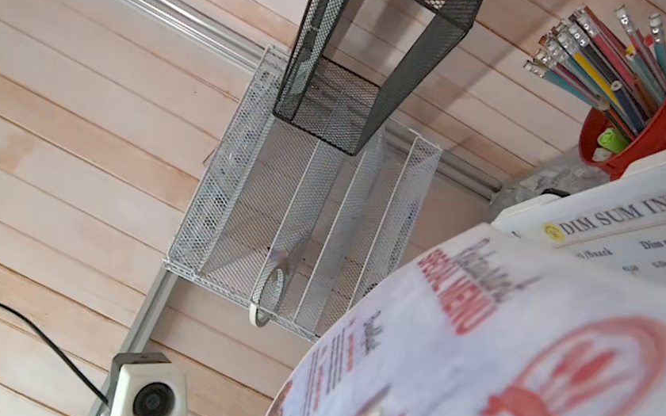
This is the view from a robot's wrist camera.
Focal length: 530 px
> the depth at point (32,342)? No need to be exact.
Point (32,342) sits about 0.76 metres away.
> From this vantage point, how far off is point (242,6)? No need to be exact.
Close to 0.84 metres.
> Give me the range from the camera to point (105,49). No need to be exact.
Point (105,49) sits about 0.87 metres away.
